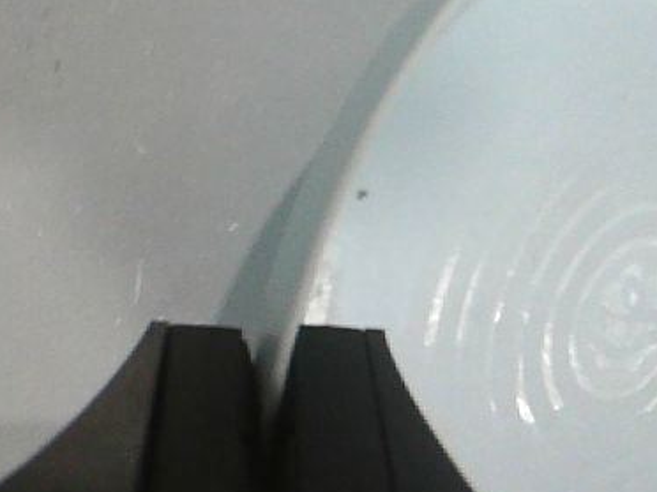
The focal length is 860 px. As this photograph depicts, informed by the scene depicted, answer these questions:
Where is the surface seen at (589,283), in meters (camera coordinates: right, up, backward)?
(0.051, -0.007, -0.175)

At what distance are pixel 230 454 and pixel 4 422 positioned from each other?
112 millimetres

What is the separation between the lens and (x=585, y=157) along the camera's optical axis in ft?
0.546

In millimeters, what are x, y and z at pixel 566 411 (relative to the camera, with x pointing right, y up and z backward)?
(47, -33, -180)

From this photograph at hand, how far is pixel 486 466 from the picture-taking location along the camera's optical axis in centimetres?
17.3

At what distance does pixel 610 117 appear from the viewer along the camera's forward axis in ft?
0.542

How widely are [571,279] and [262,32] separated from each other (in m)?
0.079

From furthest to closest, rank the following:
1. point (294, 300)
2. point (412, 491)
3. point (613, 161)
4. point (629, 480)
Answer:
point (629, 480) > point (613, 161) > point (294, 300) > point (412, 491)

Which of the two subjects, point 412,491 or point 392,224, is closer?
point 412,491

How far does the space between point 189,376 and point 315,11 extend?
98 millimetres

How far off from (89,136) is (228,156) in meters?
0.029

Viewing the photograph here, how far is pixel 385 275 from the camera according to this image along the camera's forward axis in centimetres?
15.5

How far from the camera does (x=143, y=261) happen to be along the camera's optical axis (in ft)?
0.600

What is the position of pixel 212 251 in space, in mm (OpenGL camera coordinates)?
(-25, -1, -186)

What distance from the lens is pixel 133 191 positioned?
17.9 centimetres

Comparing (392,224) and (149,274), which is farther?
(149,274)

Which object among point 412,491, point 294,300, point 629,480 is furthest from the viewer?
point 629,480

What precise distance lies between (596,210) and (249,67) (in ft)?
0.243

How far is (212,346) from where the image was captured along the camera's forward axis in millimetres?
112

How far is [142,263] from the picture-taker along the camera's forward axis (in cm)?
18.3

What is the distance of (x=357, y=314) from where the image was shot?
0.152 metres

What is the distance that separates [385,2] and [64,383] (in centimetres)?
10.6
